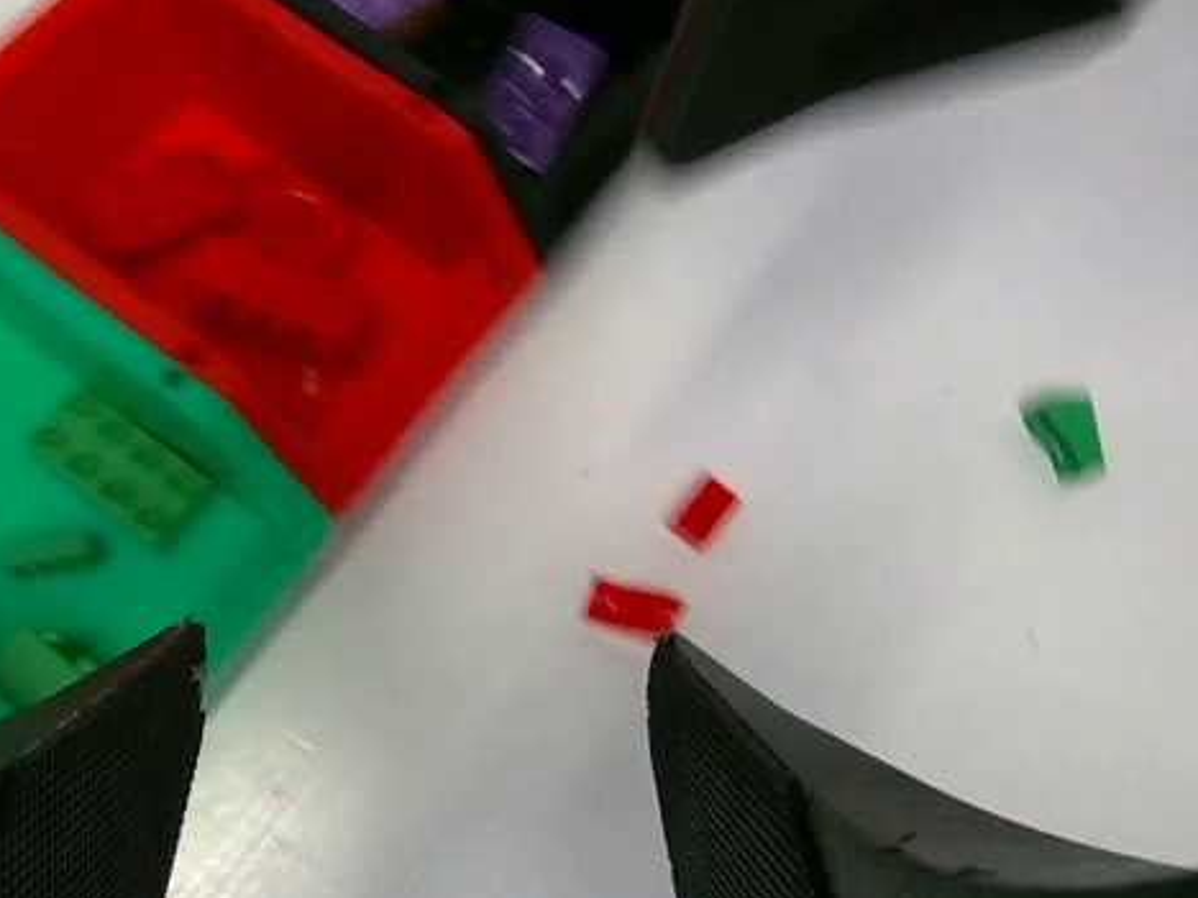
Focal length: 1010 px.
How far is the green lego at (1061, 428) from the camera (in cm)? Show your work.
Actual size ≈ 3.7 cm
Endpoints: (1052, 389), (1075, 481)
Size in pixels = sqrt((1075 - 1052)^2 + (481 - 389)^2) = 95 px
Depth = focal length * actual size / size in pixels = 1010 * 3.7 / 95 = 39.3 cm
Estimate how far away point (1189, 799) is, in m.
0.363
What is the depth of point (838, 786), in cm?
8.8
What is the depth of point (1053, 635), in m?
0.376
